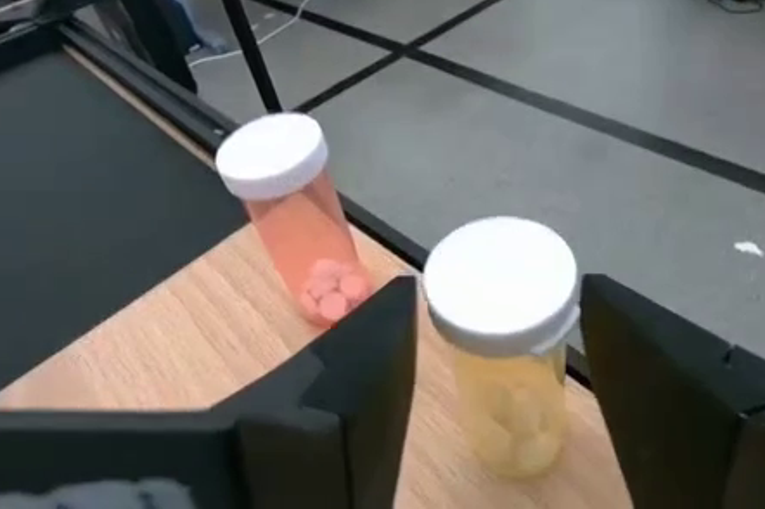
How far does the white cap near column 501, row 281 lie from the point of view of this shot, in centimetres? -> Somewhere near 9.7 centimetres.
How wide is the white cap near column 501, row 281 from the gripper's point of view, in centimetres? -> 2.7 centimetres, roughly.
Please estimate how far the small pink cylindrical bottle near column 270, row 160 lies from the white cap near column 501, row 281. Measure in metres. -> Roughly 0.069 metres.
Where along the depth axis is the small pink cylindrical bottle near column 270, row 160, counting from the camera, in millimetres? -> Around 135 millimetres.
